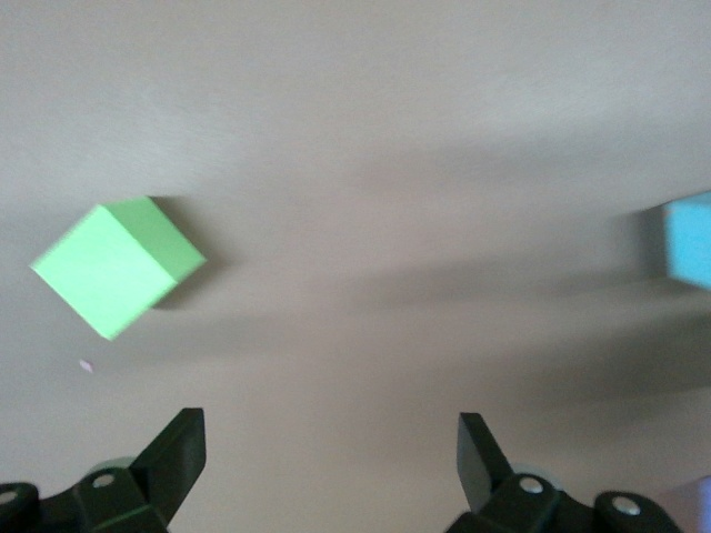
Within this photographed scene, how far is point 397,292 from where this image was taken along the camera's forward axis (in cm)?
33.1

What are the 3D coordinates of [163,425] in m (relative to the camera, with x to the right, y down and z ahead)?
(-0.159, 0.126, 0.349)

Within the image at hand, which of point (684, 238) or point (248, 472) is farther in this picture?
point (248, 472)

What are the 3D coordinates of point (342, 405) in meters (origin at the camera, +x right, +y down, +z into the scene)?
(-0.013, 0.110, 0.352)

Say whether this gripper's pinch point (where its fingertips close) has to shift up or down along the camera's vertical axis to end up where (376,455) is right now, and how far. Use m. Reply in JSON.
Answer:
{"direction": "down", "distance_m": 0.094}

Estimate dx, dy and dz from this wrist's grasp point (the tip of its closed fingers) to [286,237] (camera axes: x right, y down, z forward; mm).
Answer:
(-43, -87, 153)

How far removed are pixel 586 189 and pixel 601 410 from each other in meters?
0.189

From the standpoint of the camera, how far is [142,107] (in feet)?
0.958

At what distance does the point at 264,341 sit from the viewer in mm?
336

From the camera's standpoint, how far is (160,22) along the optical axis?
28.0 cm

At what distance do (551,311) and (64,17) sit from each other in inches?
15.77

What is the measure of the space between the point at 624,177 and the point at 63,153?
0.404 m

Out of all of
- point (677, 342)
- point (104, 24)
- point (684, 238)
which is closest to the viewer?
point (104, 24)

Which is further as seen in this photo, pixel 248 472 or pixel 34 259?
pixel 248 472

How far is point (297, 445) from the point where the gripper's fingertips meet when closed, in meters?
0.216

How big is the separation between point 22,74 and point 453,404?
39.3 centimetres

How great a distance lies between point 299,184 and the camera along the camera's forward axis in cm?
30.9

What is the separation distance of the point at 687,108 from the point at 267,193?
1.011 ft

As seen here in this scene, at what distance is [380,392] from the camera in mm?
350

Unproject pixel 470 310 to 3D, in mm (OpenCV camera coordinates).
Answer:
(87, 31, 337)

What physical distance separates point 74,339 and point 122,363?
0.040 m

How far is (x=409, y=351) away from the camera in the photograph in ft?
1.126

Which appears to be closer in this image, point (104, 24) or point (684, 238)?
point (104, 24)

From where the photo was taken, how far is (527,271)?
0.331 meters

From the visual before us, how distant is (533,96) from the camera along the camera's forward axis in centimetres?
30.1

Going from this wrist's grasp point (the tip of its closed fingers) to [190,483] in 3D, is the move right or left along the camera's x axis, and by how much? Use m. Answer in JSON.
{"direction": "left", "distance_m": 0.044}

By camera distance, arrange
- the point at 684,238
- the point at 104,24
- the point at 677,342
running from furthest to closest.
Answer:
the point at 677,342, the point at 684,238, the point at 104,24
